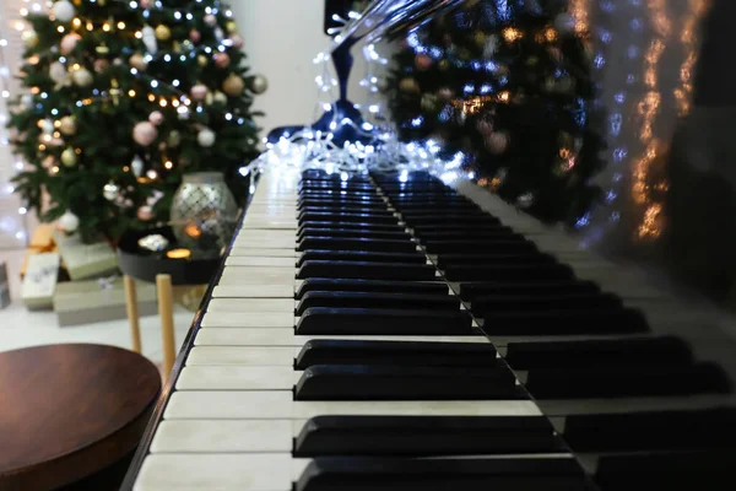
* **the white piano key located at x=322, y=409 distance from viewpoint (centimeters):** 30.2
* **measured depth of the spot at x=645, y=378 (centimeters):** 26.9
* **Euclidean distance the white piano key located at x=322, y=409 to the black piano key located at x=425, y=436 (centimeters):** 4.1
